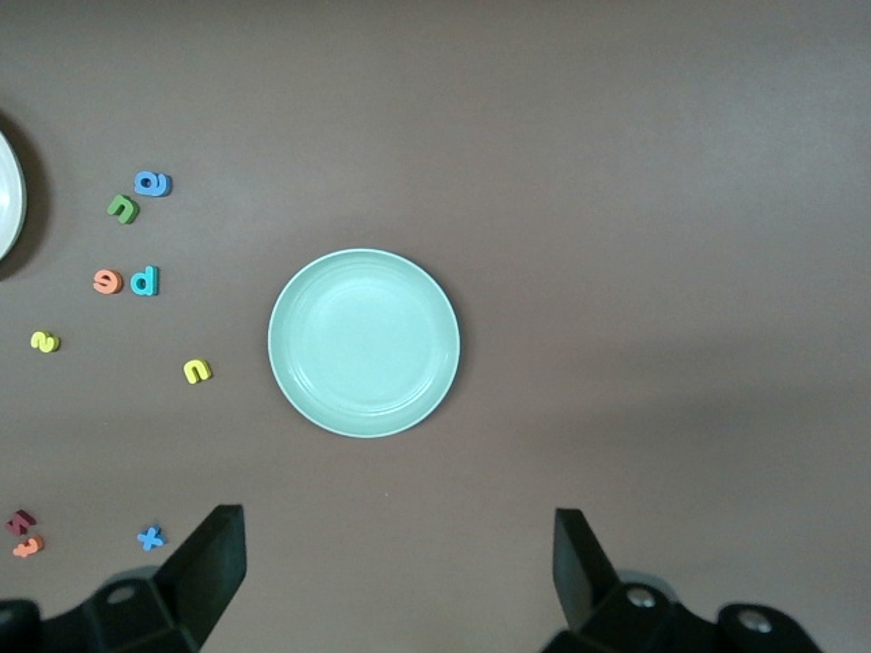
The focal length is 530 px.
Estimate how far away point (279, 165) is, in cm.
54.4
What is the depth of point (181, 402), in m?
0.584
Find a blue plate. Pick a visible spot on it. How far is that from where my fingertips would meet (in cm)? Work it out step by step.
Where the fingertips would meet: pixel (404, 520), depth ≈ 16.4 cm
Blue plate: pixel (364, 333), depth ≈ 56.3 cm
Forward = object depth − fingertip depth = 56.3 − 16.4 = 39.9 cm
Right of the fingertips ≈ -6.9 cm
Down from the fingertips ≈ -5.4 cm
Straight-line distance = √(forward² + right² + down²) = √(39.9² + (-6.9)² + (-5.4)²) = 40.9 cm
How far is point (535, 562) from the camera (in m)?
0.601
